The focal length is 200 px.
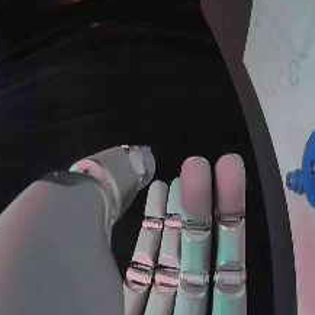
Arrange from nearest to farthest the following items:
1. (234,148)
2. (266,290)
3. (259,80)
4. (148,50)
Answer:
1. (259,80)
2. (266,290)
3. (234,148)
4. (148,50)

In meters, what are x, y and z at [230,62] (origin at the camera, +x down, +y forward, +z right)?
(-0.178, 0.454, 0.173)

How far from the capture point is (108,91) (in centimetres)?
88.8

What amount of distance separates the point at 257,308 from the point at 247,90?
0.453m

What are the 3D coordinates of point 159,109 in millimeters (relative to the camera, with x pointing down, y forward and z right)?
(-155, 815, 9)

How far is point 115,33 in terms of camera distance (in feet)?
3.587

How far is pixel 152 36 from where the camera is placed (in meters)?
1.038

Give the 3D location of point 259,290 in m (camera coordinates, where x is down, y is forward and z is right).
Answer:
(0.279, 0.496, 0.317)

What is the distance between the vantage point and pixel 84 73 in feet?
3.192

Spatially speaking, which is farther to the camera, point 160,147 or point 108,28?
point 108,28

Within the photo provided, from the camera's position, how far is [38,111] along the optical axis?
904mm

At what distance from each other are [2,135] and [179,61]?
97.2 cm

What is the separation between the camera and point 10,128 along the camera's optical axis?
34.95 inches

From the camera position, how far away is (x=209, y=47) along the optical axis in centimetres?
96.8

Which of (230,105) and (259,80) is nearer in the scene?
(259,80)

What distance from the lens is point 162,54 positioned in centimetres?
96.6

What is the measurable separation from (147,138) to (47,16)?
1.036 metres

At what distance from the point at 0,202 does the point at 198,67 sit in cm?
102.9

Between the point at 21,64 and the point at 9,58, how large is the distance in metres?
0.206

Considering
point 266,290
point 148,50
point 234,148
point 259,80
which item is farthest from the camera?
point 148,50

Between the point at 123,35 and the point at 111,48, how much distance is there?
4.27 inches

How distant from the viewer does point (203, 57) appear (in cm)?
93.6

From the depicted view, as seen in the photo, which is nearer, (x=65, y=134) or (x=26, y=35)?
(x=65, y=134)
